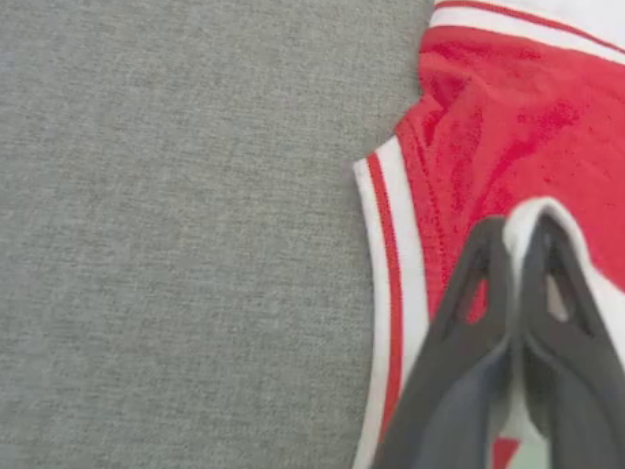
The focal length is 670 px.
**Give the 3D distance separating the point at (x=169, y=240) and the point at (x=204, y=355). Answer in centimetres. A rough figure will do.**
4 centimetres or so.

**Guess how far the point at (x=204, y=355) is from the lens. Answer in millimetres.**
About 193 millimetres.

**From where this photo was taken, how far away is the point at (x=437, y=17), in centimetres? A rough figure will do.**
24 centimetres.

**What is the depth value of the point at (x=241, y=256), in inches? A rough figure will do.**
Maybe 8 inches.

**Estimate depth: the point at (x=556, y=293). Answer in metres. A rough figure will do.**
0.09 metres.

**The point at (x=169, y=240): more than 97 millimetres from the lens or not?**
Yes.

